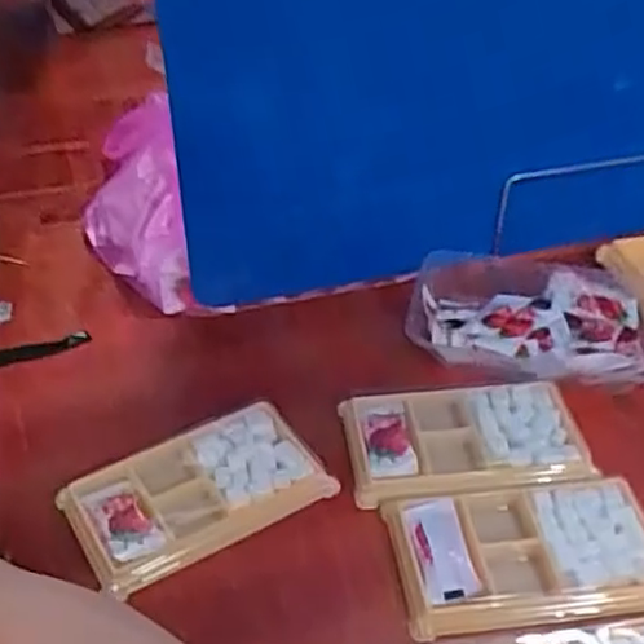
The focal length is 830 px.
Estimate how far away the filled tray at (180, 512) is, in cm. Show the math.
Edge pixels: (81, 548), (301, 440)
True size ≈ 13.7 cm
Size in the image = √((301 - 81)² + (548 - 440)²) = 245 px
Depth = focal length · true size / size in the image = 830 · 13.7 / 245 = 46.4 cm
